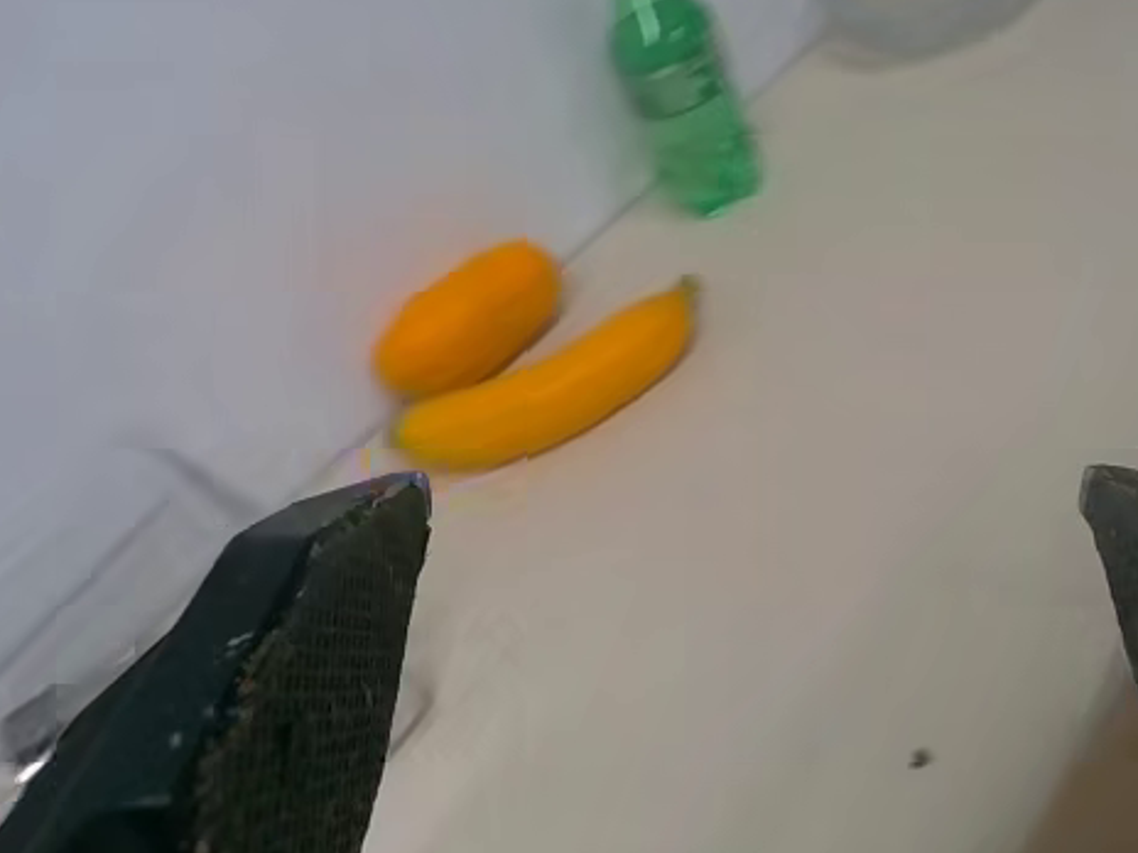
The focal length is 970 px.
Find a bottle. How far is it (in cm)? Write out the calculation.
Pixel: (665, 52)
Edge pixels: (626, 85), (721, 52)
Size in the image = sqrt((721 - 626)**2 + (85 - 52)**2) = 101 px
True size ~ 5.4 cm
Depth = focal length * true size / size in the image = 970 * 5.4 / 101 = 51.9 cm
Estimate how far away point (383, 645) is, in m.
0.09
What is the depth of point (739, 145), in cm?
55.7
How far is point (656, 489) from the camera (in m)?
0.41
